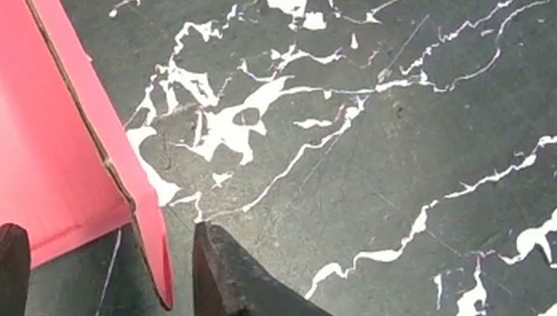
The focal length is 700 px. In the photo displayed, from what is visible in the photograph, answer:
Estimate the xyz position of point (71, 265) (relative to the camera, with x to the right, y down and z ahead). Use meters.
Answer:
(-0.068, 0.036, 0.222)

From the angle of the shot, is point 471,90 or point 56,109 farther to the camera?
point 471,90

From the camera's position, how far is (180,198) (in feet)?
0.760

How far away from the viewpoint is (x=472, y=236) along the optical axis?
25.3 cm

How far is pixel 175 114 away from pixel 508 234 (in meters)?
0.121

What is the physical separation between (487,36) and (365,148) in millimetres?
60

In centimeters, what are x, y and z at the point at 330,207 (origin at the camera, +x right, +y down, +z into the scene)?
(1.6, 1.7, 24.3)

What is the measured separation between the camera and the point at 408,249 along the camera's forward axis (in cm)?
24.7

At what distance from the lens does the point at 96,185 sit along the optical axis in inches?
8.80

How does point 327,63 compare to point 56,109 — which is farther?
point 327,63

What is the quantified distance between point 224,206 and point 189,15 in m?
0.067

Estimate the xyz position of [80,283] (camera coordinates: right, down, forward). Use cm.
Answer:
(-6.5, 4.1, 22.2)

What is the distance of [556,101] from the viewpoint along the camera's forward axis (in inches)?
10.41

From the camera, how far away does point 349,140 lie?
0.809 ft

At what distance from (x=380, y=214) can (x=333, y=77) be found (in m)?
0.049

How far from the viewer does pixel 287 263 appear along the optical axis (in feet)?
0.780

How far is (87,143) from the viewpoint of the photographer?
0.736ft

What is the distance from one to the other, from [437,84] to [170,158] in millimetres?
97

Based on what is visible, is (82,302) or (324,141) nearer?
(82,302)

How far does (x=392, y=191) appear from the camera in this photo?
24.8 cm

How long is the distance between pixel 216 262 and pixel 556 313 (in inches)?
7.09
